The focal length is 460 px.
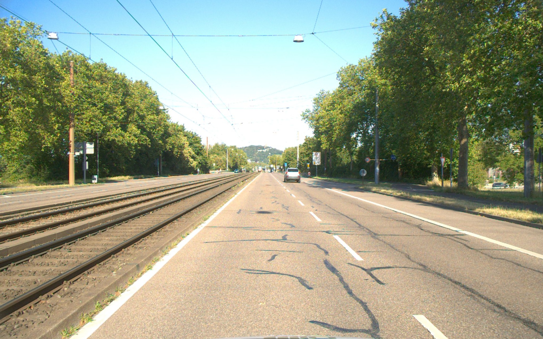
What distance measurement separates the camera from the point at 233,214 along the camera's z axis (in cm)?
1516

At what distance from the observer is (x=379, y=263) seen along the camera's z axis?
24.8 feet

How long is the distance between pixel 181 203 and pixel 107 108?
47.9 m

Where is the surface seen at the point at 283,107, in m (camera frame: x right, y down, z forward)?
(0.83, -6.44, 52.26)

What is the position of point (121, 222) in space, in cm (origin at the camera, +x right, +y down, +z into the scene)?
(-464, 159, 1373)

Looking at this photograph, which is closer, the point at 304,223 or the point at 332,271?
the point at 332,271

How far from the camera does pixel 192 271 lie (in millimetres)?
6898

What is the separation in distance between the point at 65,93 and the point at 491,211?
3684cm

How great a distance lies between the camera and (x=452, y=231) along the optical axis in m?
11.7

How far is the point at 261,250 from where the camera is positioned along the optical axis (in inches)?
335

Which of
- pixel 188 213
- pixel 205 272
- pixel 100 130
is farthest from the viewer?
pixel 100 130

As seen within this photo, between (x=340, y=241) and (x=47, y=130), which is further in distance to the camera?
(x=47, y=130)

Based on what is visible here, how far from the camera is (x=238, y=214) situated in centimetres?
1513

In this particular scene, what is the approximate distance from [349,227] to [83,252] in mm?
6628

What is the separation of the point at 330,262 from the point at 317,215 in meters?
7.59

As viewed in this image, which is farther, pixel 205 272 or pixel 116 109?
pixel 116 109

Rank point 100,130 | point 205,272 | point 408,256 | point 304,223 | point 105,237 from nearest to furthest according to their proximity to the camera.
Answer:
point 205,272 < point 408,256 < point 105,237 < point 304,223 < point 100,130

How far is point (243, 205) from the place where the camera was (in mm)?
19065

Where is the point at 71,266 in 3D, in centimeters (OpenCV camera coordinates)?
(-347, 162, 776)

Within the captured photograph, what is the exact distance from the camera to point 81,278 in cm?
689

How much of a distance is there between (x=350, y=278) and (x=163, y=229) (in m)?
6.97

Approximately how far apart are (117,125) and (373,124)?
36024 millimetres

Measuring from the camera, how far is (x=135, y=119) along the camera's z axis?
72.6 meters
